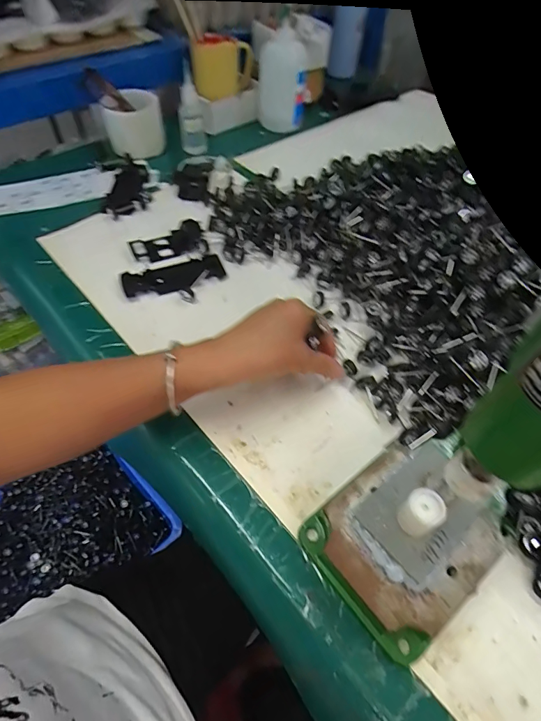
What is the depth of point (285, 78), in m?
0.672
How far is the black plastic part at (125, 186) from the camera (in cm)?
61.1
